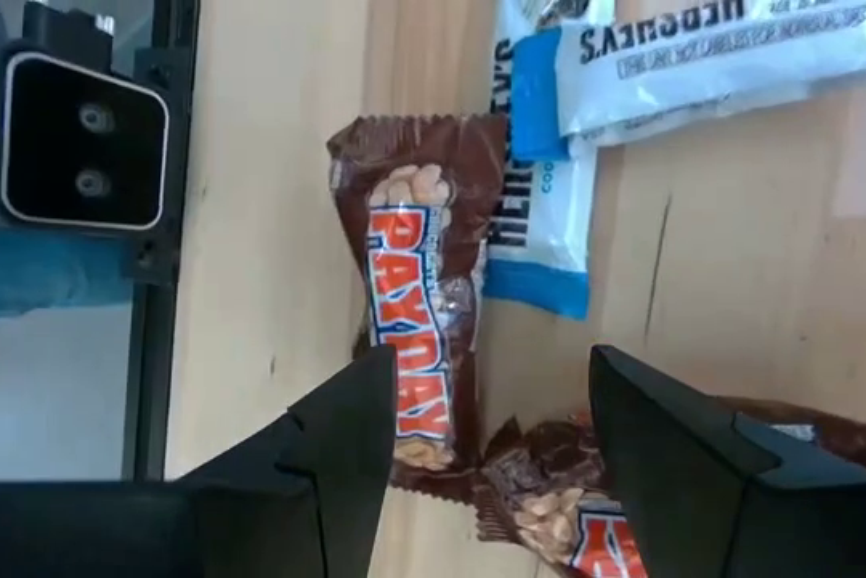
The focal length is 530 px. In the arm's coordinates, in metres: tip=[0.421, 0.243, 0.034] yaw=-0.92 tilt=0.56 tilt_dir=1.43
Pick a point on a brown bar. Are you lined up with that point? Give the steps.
Brown bar: pixel (412, 320)
Spot straight below the gripper: (545, 358)
Error right in the picture ≈ -0.024 m
Error up in the picture ≈ 0.010 m
Picture right, in the arm's axes = (cos(yaw), sin(yaw)) = (cos(-0.92), sin(-0.92)) = (0.606, -0.796)
Picture up, in the arm's axes = (-sin(yaw), cos(yaw)) = (0.796, 0.606)
Move = error right × picture right + error up × picture up = -0.024 × (0.606, -0.796) + 0.010 × (0.796, 0.606) = (-0.007, 0.025) m
New position = tip + move = (0.421, 0.243) + (-0.007, 0.025) = (0.414, 0.268) m
Length of the move = √((-0.007)² + 0.025²) = 0.026 m
Lined up (within 0.02 m)? 0.026 ≥ 0.02, so no
